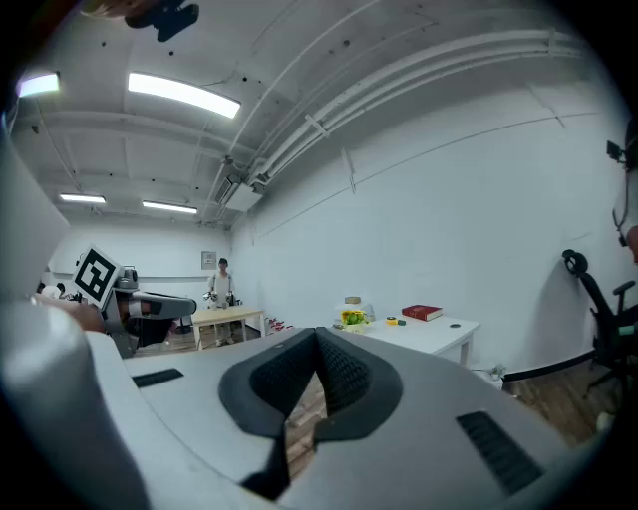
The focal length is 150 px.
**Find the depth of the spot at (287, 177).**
Approximately 2.81 metres.

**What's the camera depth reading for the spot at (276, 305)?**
Approximately 2.79 metres.

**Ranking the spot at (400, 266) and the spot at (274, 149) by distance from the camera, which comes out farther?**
The spot at (274, 149).

